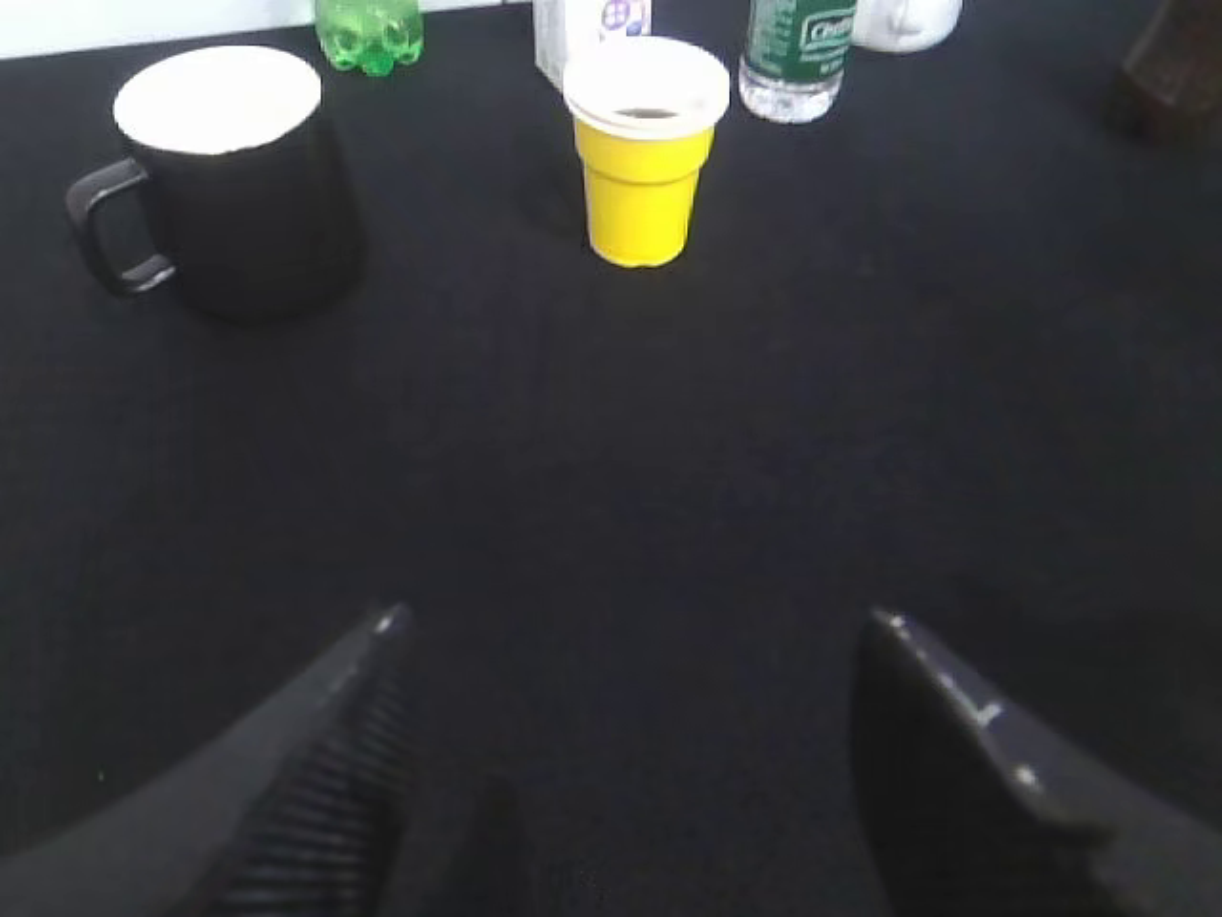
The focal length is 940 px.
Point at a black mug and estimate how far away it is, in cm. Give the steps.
Location: (230, 172)
Edge pixels: (169, 58), (247, 324)
Size in pixels = sqrt((247 - 169)^2 + (324 - 58)^2) = 277 px
Physical size ≈ 11.5 cm
Distance from the camera = focal length * physical size / size in pixels = 940 * 11.5 / 277 = 39.0 cm
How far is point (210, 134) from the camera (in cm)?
37.2
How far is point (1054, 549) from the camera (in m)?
0.347
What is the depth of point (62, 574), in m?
0.331
